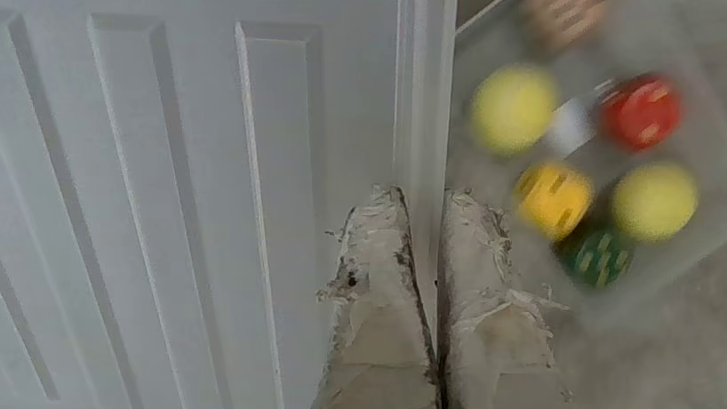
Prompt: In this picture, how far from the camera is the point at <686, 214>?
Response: 494 millimetres.

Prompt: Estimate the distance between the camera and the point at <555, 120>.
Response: 516 millimetres.

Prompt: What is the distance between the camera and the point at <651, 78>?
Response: 503 millimetres.

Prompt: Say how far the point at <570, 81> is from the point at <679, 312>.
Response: 253 millimetres.

